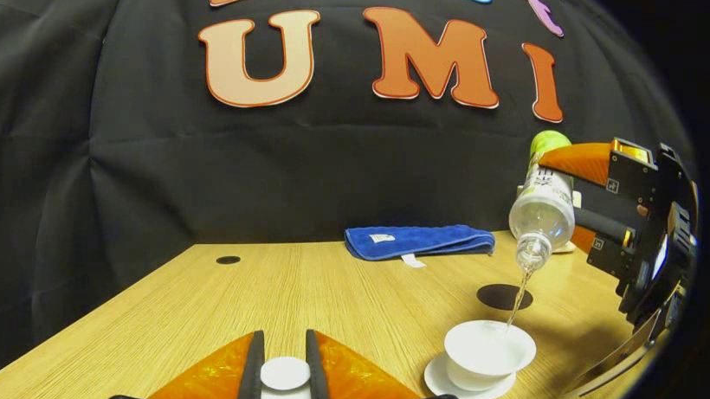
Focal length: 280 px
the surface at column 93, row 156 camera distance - 46.0 centimeters.
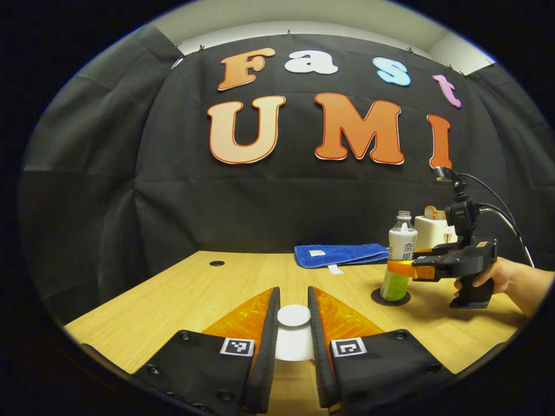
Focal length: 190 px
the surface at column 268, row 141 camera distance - 65.4 centimeters.
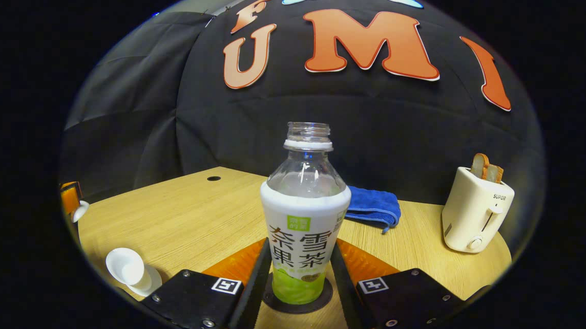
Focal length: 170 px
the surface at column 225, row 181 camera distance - 50.7 centimeters.
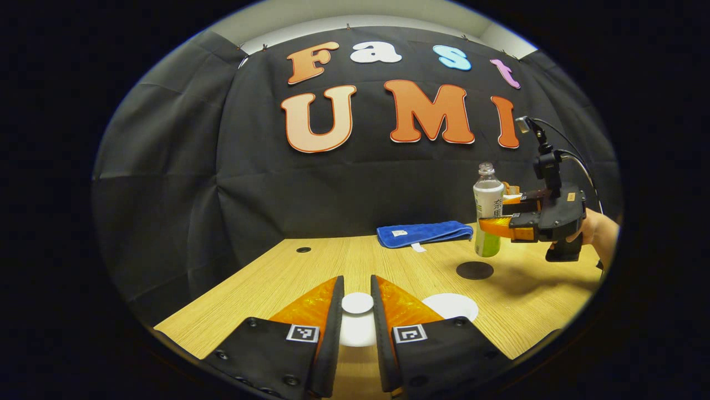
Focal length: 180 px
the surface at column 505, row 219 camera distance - 22.1 centimeters.
